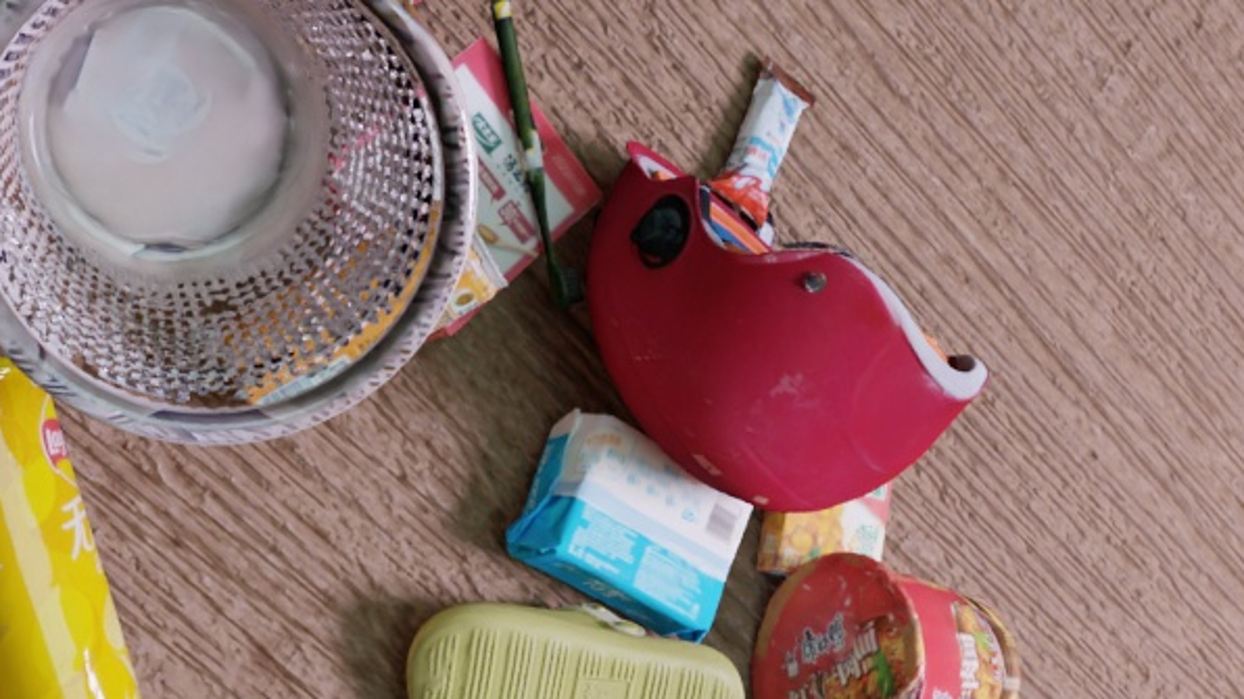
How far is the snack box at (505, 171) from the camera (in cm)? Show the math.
Edges: (477, 40), (455, 334)
Real span: about 16.2 cm
Apparent span = sqrt((477 - 455)^2 + (334 - 40)^2) = 295 px
Focal length: about 1920 px
Distance from the camera = focal length * real span / apparent span = 1920 * 16.2 / 295 = 105.4 cm
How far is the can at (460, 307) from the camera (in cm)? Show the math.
Edges: (253, 405), (486, 240)
Real span: about 14.7 cm
Apparent span = sqrt((486 - 253)^2 + (405 - 240)^2) = 286 px
Distance from the camera = focal length * real span / apparent span = 1920 * 14.7 / 286 = 98.7 cm
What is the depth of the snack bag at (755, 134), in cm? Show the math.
Edges: (791, 80), (738, 209)
Real span: about 8.5 cm
Apparent span = sqrt((791 - 738)^2 + (209 - 80)^2) = 139 px
Distance from the camera = focal length * real span / apparent span = 1920 * 8.5 / 139 = 117.4 cm
